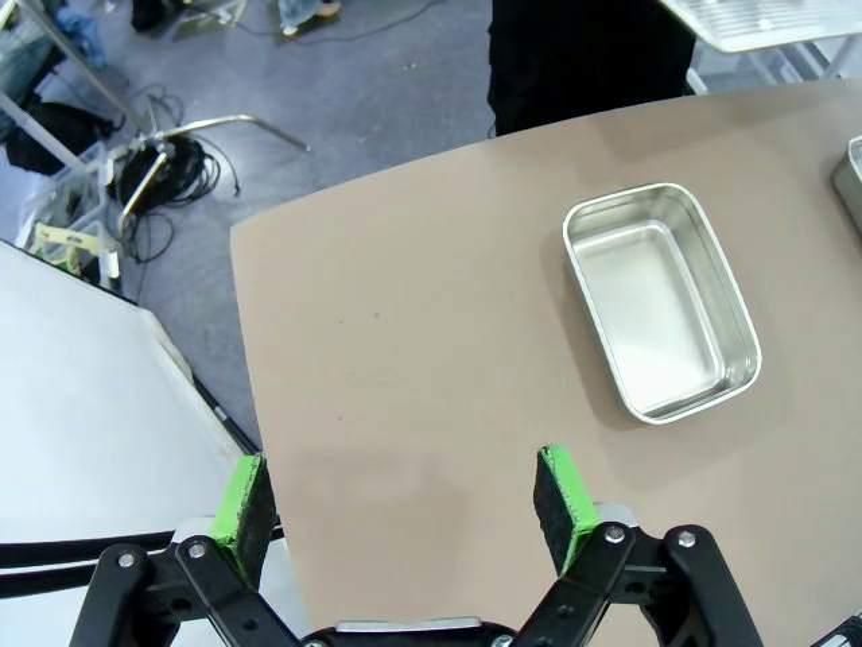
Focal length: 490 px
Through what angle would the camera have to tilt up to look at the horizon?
About 74°.
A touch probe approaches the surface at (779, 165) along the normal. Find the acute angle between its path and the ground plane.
About 90°.
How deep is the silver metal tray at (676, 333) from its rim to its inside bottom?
About 1.8 inches.
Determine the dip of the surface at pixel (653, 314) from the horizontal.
About 1°.
